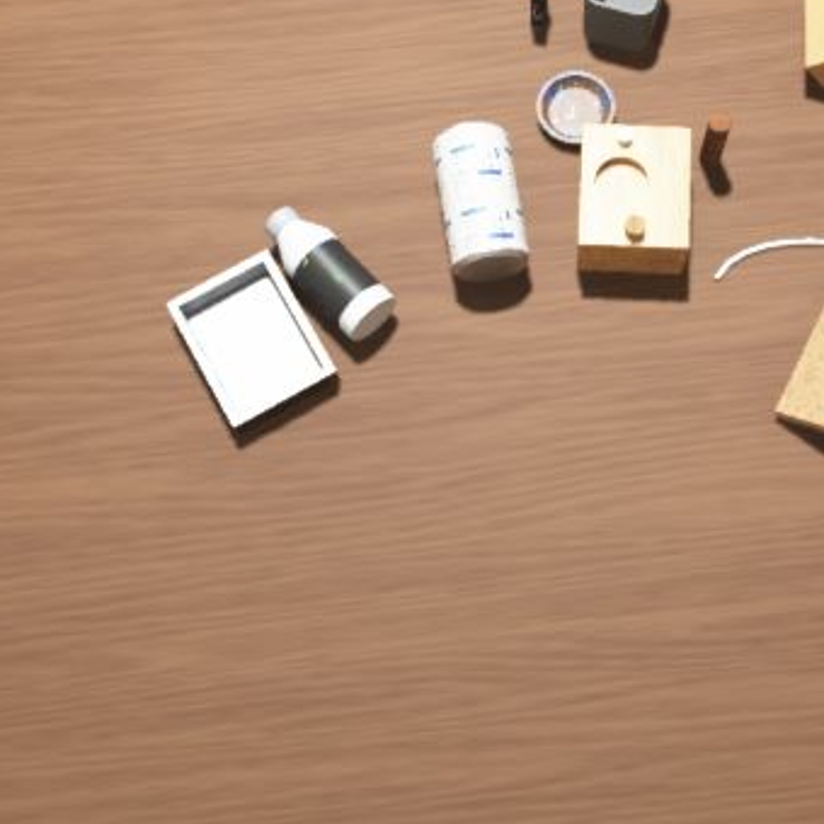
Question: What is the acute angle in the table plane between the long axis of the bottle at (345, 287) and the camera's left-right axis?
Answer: approximately 48°

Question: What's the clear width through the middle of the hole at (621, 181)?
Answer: approximately 4.5cm

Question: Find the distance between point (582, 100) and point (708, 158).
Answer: approximately 12.7cm

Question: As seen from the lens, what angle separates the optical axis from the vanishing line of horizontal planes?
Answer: approximately 75°

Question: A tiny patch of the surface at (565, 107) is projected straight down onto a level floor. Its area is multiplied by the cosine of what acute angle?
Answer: approximately 1°

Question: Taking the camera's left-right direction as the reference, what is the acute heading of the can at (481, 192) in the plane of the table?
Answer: approximately 82°

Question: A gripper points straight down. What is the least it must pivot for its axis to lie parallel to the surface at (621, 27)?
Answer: approximately 0°

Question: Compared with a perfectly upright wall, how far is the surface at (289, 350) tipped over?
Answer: approximately 90°

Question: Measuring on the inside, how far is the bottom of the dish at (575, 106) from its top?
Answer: approximately 1.0cm

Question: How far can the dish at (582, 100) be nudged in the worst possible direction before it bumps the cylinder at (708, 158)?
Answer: approximately 8.2cm

